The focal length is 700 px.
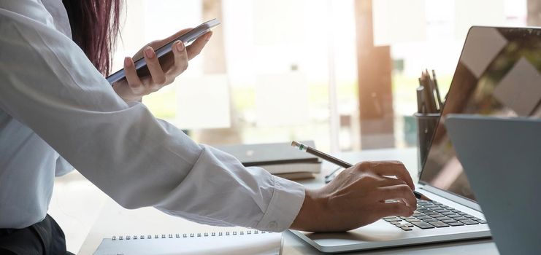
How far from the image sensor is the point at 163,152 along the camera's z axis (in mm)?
837

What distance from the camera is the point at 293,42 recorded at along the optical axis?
13.1 ft

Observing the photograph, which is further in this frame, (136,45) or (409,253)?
(136,45)

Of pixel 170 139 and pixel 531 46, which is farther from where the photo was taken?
pixel 531 46

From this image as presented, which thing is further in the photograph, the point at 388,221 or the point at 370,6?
the point at 370,6

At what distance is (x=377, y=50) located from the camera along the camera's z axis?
4.02 metres

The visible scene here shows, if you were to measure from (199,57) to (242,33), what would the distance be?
0.91ft

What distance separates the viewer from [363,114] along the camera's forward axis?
13.6ft

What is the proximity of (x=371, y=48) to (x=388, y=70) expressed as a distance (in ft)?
0.53

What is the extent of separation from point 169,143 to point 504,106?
0.57m

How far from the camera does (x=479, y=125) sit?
56 cm

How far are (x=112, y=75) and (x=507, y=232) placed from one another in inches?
30.4

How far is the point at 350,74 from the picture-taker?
13.5 ft

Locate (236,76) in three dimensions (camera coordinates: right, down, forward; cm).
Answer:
(-19, -29, 399)

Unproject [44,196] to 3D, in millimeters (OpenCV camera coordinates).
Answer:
(-333, 102, 1037)

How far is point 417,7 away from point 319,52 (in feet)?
2.00

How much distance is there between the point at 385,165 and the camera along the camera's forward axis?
0.99m

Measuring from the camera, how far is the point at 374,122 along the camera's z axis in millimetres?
4133

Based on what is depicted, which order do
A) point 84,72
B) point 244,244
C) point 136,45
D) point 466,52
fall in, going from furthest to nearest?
point 136,45 > point 466,52 > point 244,244 > point 84,72

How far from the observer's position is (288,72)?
4027mm

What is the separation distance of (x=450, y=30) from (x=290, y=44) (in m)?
0.93

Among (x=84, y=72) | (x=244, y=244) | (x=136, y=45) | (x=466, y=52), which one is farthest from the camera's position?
(x=136, y=45)

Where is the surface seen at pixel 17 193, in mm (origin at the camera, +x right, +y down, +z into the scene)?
(-345, 90, 958)
